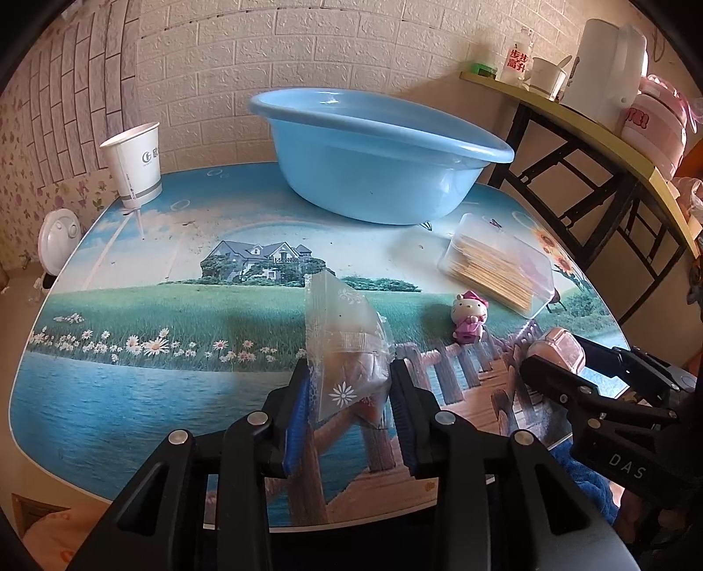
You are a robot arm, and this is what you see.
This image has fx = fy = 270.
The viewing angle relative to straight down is 45°.
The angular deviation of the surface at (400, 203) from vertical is 17°.
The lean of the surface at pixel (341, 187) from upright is 15°.
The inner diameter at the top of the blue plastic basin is 241 mm.
